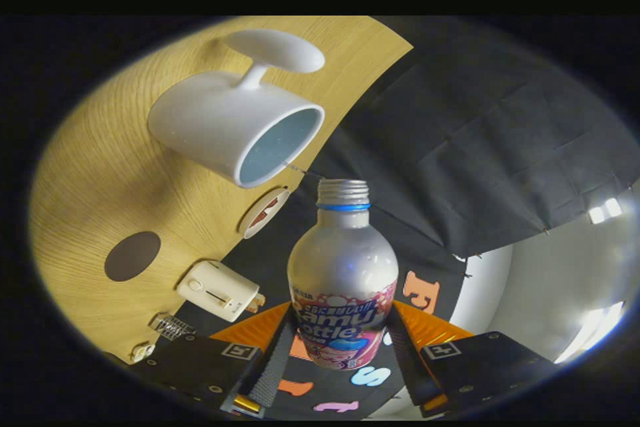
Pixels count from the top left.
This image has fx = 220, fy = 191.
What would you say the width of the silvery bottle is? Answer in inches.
2.3 inches

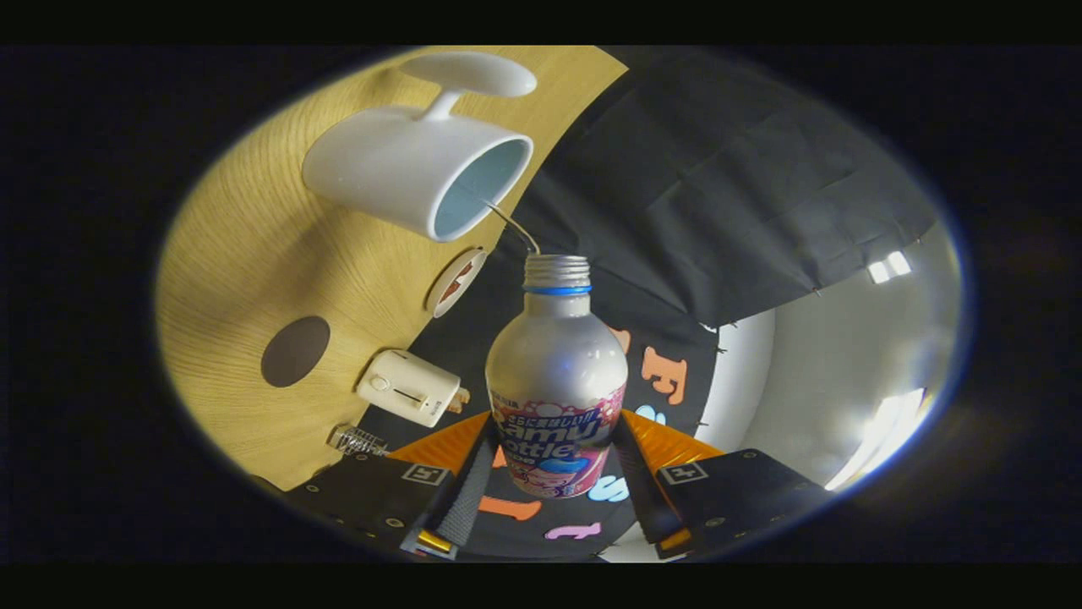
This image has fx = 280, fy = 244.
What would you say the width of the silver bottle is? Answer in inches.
2.3 inches

